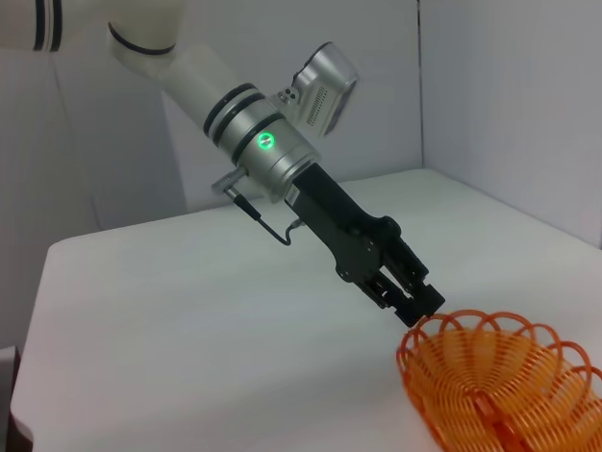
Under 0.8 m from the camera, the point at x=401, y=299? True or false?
True
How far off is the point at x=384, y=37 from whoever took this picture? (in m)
0.910 m
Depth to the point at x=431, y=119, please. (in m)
0.942 m
